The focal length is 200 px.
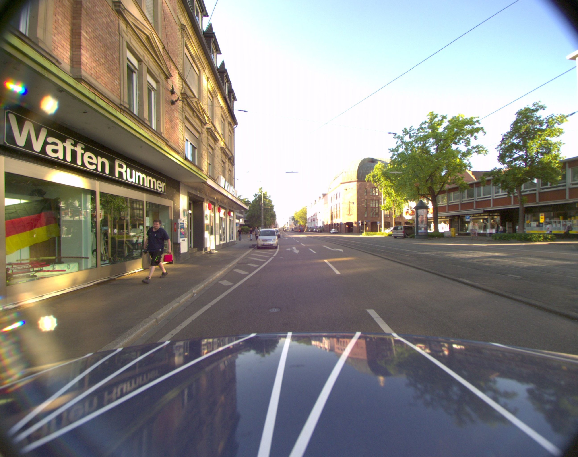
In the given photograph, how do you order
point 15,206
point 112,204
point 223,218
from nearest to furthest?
1. point 15,206
2. point 112,204
3. point 223,218

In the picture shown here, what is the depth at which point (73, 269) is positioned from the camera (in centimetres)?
491

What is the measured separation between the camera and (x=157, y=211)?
28.3 ft

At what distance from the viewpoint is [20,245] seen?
4.23 m

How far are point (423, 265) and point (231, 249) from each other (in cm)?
1265

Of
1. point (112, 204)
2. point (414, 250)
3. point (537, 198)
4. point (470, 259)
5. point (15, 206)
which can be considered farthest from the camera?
point (537, 198)

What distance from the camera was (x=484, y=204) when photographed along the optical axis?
2800 cm

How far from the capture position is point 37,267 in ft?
14.2

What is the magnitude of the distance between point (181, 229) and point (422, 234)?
28706mm

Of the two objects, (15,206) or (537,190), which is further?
(537,190)

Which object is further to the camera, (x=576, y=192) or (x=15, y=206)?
(x=576, y=192)

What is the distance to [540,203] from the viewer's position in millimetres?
22177

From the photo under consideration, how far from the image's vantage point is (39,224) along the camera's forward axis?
182 inches

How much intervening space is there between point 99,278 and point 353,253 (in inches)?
452

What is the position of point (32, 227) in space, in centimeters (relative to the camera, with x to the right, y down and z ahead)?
(-570, -7, 449)

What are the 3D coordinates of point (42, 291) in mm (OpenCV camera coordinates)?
(-4750, 1153, 3896)

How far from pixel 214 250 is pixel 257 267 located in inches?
245

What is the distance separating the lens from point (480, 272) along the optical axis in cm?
666

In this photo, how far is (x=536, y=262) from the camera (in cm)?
855

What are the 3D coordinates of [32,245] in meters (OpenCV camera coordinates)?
(-5.68, 0.32, 4.48)

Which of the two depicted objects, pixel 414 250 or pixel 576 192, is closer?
pixel 414 250

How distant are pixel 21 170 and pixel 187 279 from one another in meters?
4.30

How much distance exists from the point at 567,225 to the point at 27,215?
122 feet
